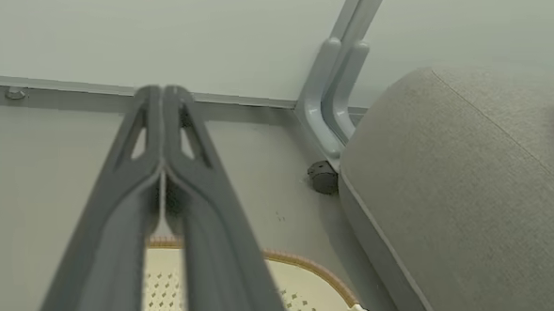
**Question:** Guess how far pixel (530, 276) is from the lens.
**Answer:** It's about 0.545m away.

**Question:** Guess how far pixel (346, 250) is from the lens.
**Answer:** It's about 0.840m away.

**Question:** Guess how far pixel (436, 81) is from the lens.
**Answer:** It's about 0.696m away.

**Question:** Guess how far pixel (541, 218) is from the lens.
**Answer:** It's about 0.549m away.

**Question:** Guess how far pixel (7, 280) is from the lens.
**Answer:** It's about 0.557m away.

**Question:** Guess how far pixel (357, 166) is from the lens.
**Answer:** It's about 0.770m away.

